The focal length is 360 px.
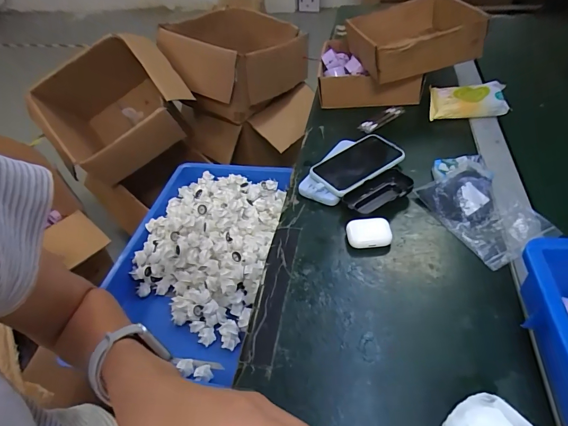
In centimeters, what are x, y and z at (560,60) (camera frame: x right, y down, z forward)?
(91.1, -50.2, 117.9)

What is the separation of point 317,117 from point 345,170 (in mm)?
223

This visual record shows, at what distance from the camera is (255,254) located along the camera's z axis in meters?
0.733

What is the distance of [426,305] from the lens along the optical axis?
0.422 m

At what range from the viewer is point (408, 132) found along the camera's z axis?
0.690 m

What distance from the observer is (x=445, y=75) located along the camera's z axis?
73.9 cm

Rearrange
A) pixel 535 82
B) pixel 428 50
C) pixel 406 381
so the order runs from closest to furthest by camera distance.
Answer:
pixel 406 381, pixel 428 50, pixel 535 82

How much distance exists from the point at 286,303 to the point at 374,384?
0.436ft

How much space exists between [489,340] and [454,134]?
0.417 meters

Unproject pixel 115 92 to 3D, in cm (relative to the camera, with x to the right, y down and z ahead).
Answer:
(-68.9, -49.2, 146.1)

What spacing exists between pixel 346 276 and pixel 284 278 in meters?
0.082

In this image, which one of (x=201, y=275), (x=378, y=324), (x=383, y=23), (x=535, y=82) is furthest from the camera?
(x=535, y=82)

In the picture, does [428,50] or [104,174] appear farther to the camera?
[104,174]

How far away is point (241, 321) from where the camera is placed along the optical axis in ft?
2.231

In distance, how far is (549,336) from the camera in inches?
13.74

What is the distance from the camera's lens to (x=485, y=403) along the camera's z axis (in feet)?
0.948

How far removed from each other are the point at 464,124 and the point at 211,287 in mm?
584

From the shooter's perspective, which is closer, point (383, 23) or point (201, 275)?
point (201, 275)

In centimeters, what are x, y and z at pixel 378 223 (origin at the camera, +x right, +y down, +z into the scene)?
(13.0, 1.5, 49.4)

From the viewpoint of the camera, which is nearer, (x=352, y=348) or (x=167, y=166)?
(x=352, y=348)

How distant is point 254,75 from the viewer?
4.215 ft

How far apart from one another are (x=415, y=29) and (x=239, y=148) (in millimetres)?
810

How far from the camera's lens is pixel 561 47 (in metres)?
1.158
